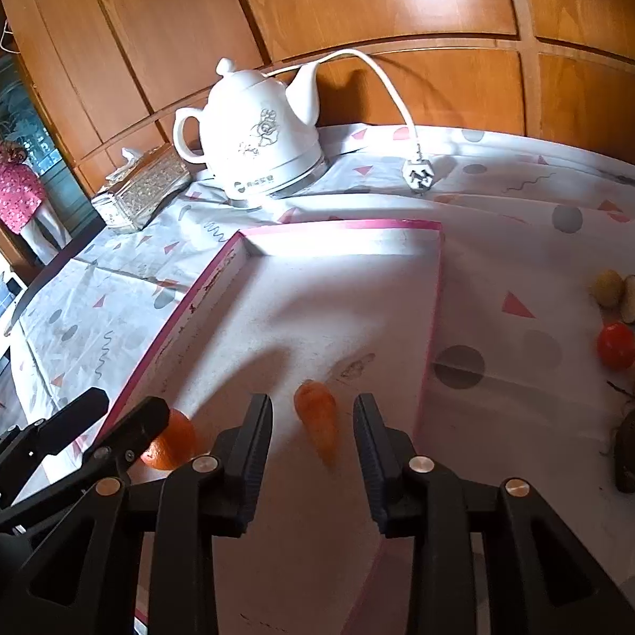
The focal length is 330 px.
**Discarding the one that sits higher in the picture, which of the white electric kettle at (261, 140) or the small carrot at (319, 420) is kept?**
The small carrot

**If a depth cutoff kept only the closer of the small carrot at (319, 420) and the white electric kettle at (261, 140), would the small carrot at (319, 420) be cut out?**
No

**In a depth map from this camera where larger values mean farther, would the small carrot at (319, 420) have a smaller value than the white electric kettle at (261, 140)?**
Yes

